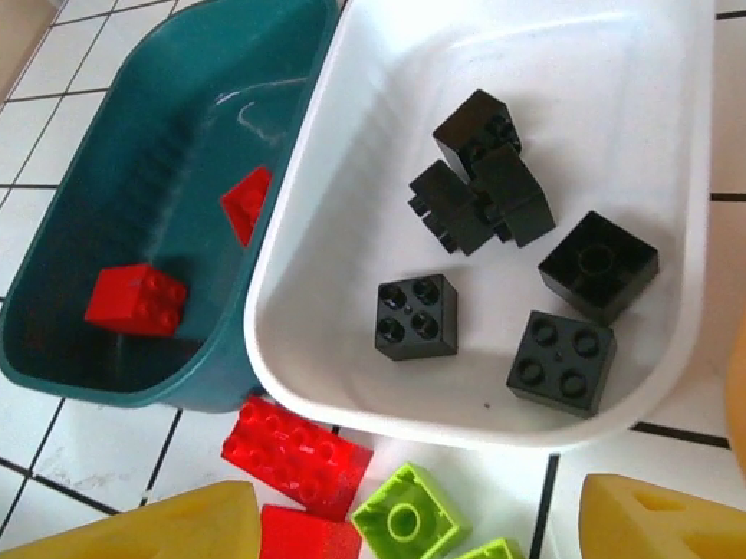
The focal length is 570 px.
If the image were mirrored left to right before planning, on which side, left or right, would the teal tray at (207, 99) appear? right
Between saying the white container at (591, 40) is on the photo's right and saying it is on the photo's left, which is the mistake, the second or the first? the second
